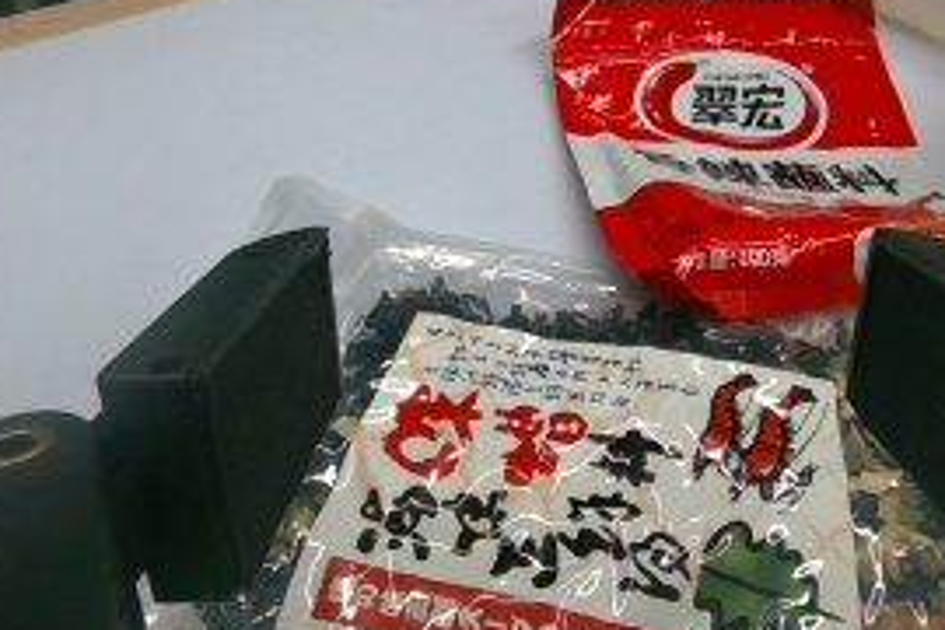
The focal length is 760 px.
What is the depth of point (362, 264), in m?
0.251
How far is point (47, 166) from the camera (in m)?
0.286
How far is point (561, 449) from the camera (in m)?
0.189
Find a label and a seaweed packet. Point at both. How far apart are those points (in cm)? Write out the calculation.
Label: pixel (579, 551), depth ~ 16.9 cm
Seaweed packet: pixel (733, 113), depth ~ 33.7 cm
Offset in the image plane ~ 16.0 cm
Depth offset = 33.7 - 16.9 = 16.8 cm
Straight-line distance = sqrt(offset in the image plane**2 + depth offset**2) = sqrt(16.0**2 + 16.8**2) = 23.2 cm
